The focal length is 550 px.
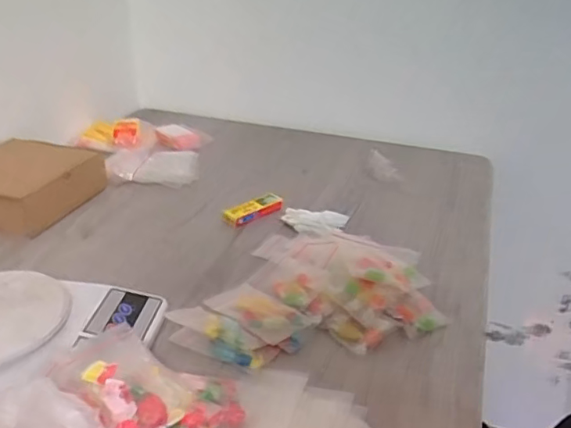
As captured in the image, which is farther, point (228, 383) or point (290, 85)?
point (290, 85)

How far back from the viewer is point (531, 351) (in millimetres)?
1119

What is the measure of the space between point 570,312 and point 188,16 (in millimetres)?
876

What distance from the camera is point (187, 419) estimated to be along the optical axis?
401 mm

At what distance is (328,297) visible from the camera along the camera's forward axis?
0.540m

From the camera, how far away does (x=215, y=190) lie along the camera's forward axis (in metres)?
0.808

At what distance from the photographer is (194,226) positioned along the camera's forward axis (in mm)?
732

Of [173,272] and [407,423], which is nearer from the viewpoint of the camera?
[407,423]

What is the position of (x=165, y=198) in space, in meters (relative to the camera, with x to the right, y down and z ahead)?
(-0.170, -0.022, 0.780)

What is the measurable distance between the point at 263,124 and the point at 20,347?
0.703 metres

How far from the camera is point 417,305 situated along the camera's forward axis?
552 millimetres

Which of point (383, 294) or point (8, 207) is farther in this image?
point (8, 207)

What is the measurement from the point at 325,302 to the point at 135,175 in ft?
1.341

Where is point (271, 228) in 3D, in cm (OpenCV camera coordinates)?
(-1.8, 1.9, 70.9)

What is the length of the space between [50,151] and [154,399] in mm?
518

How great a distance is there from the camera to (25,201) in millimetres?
667

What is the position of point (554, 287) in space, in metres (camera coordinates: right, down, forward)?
(0.507, 0.138, 1.042)

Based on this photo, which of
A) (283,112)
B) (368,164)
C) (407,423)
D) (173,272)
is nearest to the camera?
(407,423)

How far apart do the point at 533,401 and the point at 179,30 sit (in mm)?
1018

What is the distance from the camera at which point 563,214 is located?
943 millimetres

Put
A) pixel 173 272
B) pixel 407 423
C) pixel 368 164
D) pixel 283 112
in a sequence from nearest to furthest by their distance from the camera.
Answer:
pixel 407 423, pixel 173 272, pixel 368 164, pixel 283 112

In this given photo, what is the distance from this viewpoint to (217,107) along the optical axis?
105.1cm

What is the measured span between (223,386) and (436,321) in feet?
0.732
